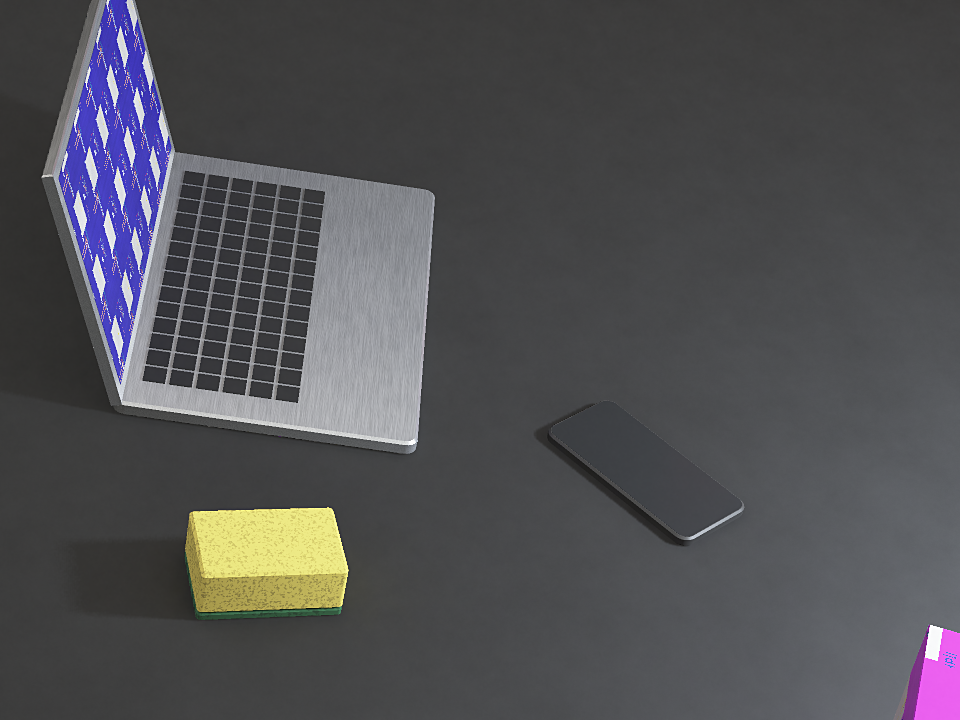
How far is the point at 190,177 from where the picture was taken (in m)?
2.068

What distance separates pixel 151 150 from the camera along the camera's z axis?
2.012 m

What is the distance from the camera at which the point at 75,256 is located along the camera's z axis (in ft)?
5.801

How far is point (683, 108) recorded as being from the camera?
7.510ft

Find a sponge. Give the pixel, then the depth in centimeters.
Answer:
(265,563), 170.1 centimeters

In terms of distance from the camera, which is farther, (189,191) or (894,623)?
(189,191)

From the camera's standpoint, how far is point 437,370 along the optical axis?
6.399ft

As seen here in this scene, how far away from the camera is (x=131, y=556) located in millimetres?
1745

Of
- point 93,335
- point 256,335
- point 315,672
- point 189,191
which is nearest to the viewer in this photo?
point 315,672

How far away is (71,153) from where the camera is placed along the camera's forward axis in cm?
177.8

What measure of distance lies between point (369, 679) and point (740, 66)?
0.869 meters

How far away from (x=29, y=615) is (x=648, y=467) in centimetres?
46.4

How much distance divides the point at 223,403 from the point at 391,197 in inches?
11.85

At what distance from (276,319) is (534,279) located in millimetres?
226

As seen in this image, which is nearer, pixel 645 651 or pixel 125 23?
pixel 645 651

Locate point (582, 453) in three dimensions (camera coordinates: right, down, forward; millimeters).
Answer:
(73, 67, 1890)

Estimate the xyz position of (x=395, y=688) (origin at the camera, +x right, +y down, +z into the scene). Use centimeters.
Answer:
(-5.4, 21.0, 169.0)

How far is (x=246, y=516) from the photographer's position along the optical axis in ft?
5.685
